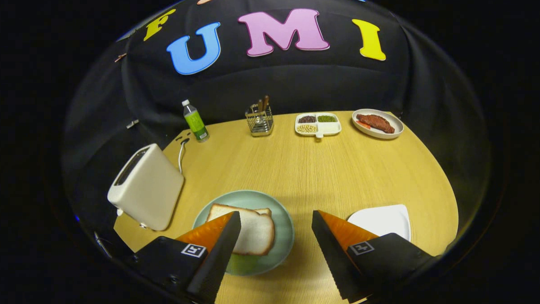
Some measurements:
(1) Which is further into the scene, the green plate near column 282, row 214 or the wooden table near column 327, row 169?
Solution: the wooden table
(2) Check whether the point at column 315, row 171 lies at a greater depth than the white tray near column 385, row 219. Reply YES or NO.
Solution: YES
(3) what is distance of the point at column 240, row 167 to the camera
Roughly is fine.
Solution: 39 cm
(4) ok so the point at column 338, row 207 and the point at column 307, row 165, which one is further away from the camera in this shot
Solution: the point at column 307, row 165
